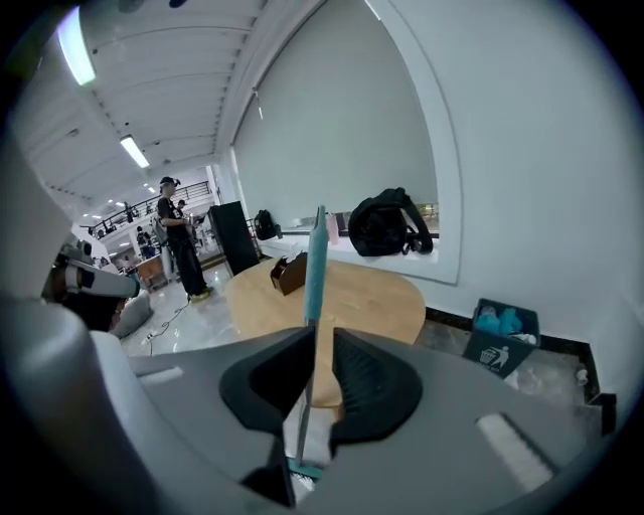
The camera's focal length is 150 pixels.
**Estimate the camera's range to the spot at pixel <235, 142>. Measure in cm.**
approximately 237.6 centimeters

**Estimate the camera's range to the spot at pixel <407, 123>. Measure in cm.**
approximately 60.5 centimeters

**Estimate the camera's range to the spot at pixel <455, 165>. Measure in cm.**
approximately 40.8 centimeters

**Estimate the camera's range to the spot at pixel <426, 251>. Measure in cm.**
approximately 68.1 centimeters

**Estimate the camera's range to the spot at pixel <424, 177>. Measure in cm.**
approximately 68.6 centimeters

